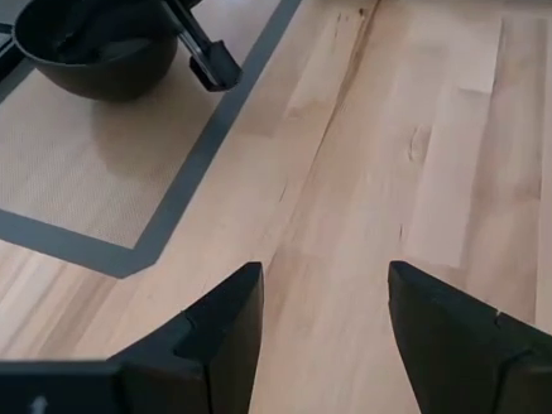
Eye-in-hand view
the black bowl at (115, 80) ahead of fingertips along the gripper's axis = 28.2 cm
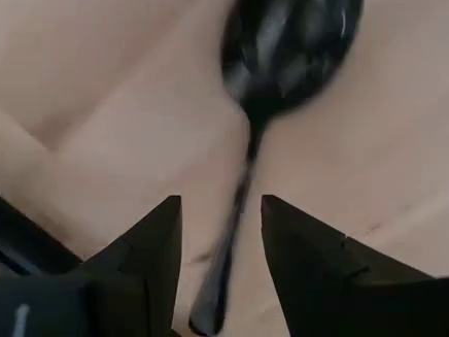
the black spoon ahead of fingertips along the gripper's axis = 3.4 cm
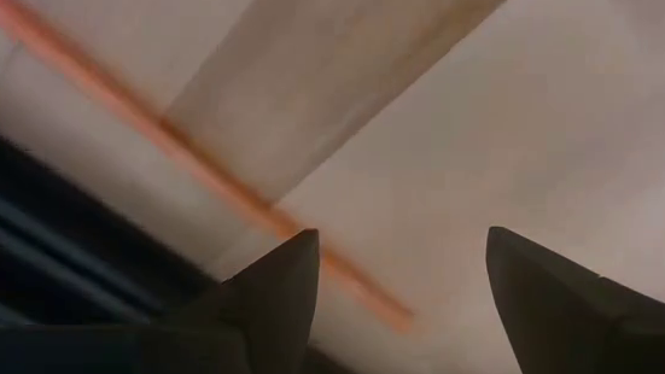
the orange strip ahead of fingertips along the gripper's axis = 2.3 cm
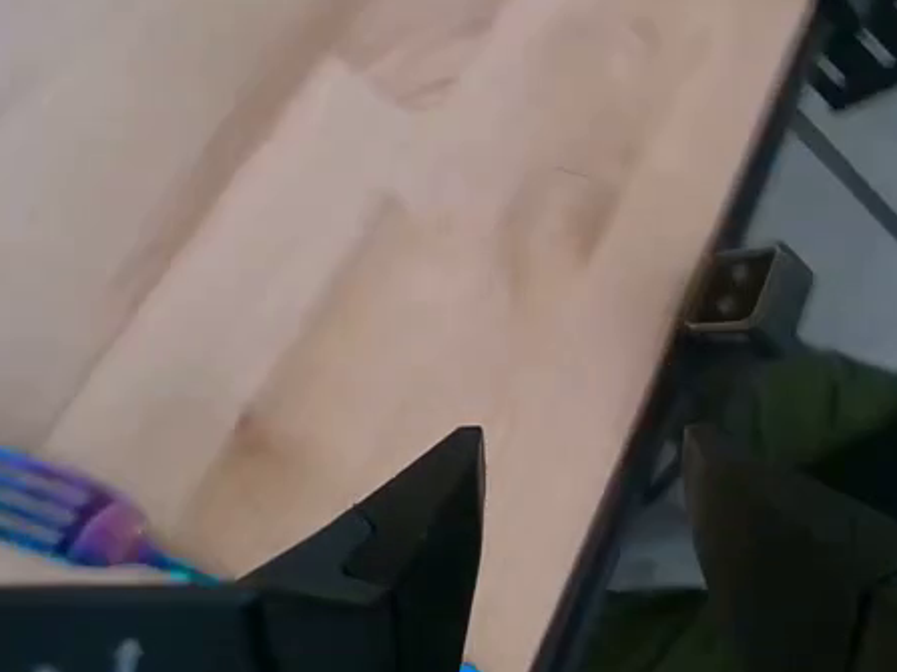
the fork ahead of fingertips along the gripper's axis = 6.9 cm
